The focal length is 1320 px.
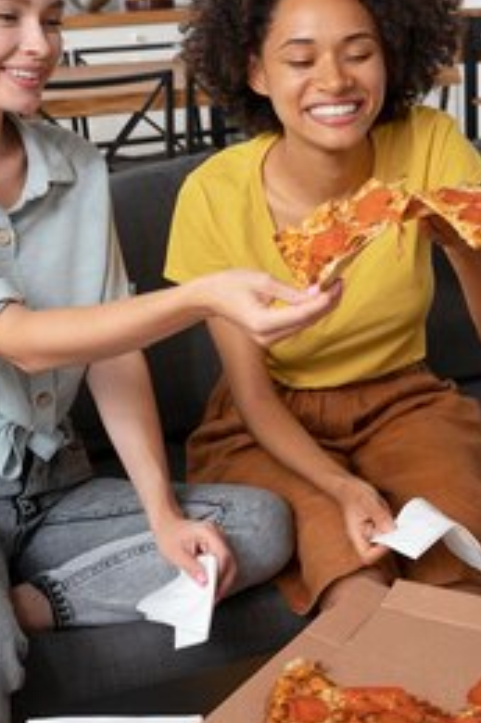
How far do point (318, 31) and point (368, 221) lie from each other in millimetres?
428

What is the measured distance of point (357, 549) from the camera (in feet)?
5.56

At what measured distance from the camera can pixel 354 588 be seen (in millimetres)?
1424

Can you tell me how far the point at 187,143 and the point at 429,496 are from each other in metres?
3.12

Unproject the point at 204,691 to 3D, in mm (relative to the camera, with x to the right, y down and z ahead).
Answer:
(-36, 334, 1342)

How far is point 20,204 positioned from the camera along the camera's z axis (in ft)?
5.74

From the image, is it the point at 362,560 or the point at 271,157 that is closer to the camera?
the point at 362,560

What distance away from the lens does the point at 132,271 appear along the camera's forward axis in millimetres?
2231

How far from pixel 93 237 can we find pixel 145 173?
526 mm

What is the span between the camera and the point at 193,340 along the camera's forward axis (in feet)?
7.41

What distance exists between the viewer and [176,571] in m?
1.68

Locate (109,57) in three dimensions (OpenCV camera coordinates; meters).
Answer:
(-0.58, -1.36, 6.00)

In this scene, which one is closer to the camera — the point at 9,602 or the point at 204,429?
the point at 9,602

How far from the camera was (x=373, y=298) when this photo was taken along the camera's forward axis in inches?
76.6

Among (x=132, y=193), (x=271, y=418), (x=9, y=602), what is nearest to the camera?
(x=9, y=602)

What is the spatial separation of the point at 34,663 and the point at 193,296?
1.69ft

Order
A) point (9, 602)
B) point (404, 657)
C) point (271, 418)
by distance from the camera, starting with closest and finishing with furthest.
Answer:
point (404, 657) → point (9, 602) → point (271, 418)

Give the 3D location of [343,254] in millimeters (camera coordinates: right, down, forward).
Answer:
(114, -118, 1452)

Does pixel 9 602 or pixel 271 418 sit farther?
pixel 271 418

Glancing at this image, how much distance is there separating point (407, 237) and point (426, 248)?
0.05m

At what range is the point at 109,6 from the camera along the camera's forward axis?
253 inches

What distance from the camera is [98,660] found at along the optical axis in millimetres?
1665

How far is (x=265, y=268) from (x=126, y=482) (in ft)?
1.20
